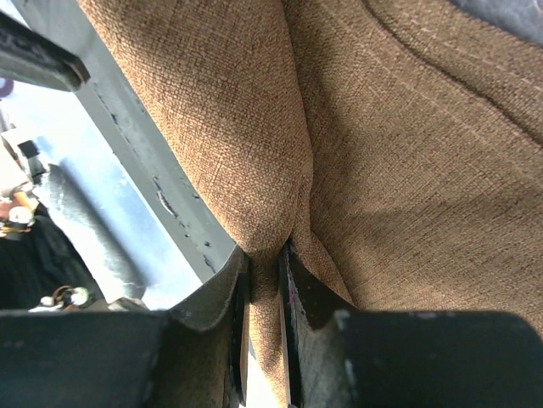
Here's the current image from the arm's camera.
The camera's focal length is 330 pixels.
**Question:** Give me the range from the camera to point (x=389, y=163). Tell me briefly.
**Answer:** Around 117 millimeters.

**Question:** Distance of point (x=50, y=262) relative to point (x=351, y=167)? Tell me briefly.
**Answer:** Just about 1000 millimeters.

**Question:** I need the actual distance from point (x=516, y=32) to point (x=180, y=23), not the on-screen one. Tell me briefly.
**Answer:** Best guess: 84 millimeters.

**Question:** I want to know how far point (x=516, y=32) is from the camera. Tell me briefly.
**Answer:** 75 millimeters from the camera.

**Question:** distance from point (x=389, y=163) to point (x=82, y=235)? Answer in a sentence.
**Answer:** It comes to 572 millimeters.

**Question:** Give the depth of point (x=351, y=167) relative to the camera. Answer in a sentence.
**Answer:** It's about 129 millimeters away.

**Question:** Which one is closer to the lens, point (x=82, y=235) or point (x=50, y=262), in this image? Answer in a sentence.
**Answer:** It looks like point (x=82, y=235) is nearer.

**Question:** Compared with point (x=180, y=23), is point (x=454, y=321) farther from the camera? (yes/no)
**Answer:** No.

